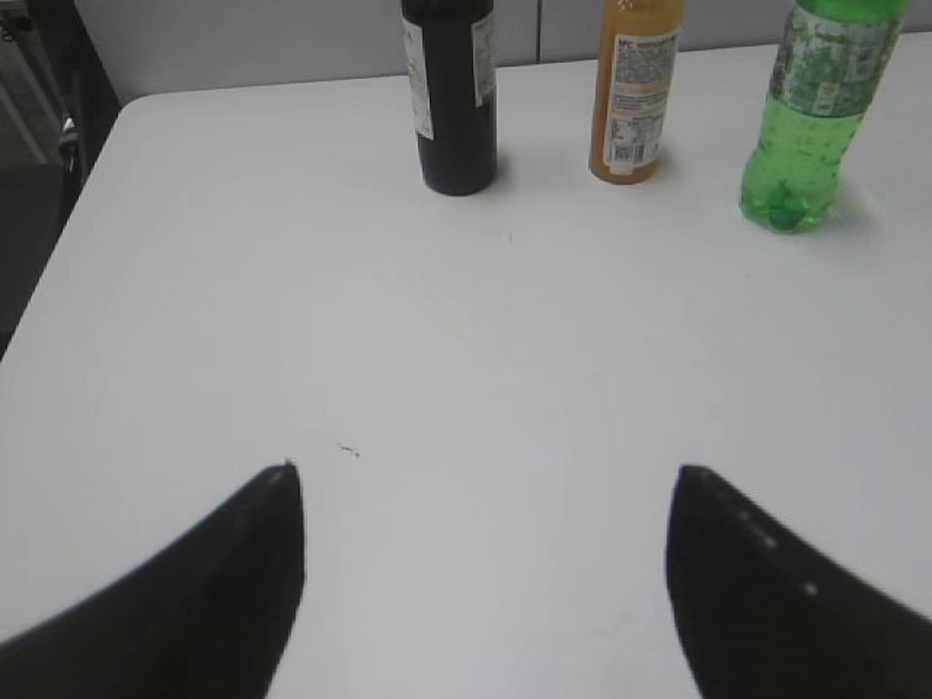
Query: How far ahead of your fingertips is the dark wine bottle seen at column 447, row 32, counting only the way the gripper faces? I need it in inches.
Result: roughly 15.2 in
Query: What's the horizontal offset of the dark wine bottle seen at column 447, row 32 from the tool tip in this view? I need it in inches.
Result: 0.7 in to the left
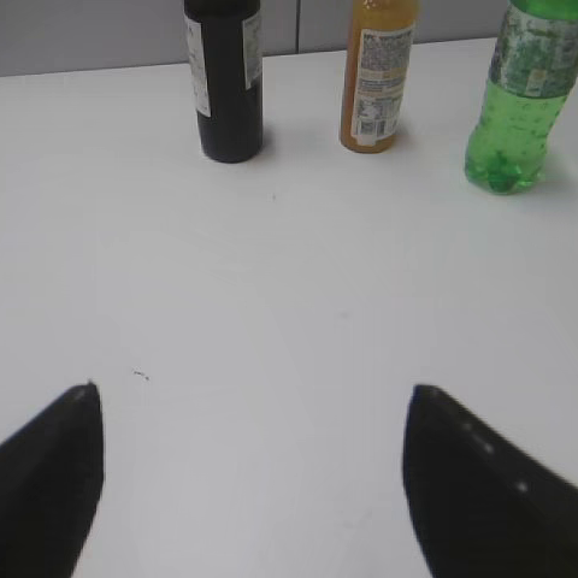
Query: How far ahead of your fingertips is the juice bottle seen at column 383, row 23, counting only the way the gripper faces? I need it in inches.
Result: roughly 15.1 in
Query: What's the horizontal offset of the juice bottle seen at column 383, row 23 from the tool tip in this view? I need it in inches.
Result: 4.0 in to the right
